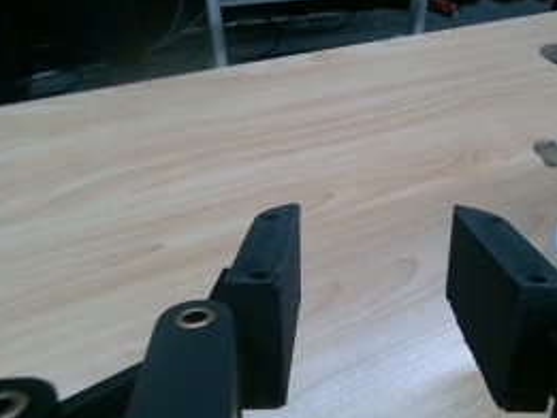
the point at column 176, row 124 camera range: 13.0 inches
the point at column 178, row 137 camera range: 12.5 inches
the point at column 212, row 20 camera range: 58.0 inches
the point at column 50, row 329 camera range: 8.5 inches
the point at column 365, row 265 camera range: 9.1 inches
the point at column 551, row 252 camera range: 9.0 inches
